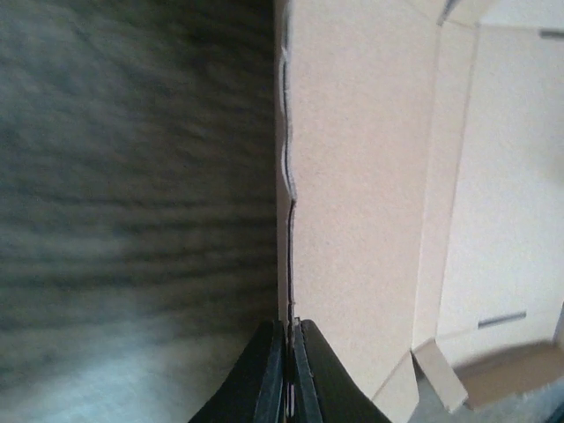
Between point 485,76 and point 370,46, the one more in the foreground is point 370,46.
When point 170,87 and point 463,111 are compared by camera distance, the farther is point 463,111.
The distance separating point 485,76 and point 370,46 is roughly 0.092 meters.
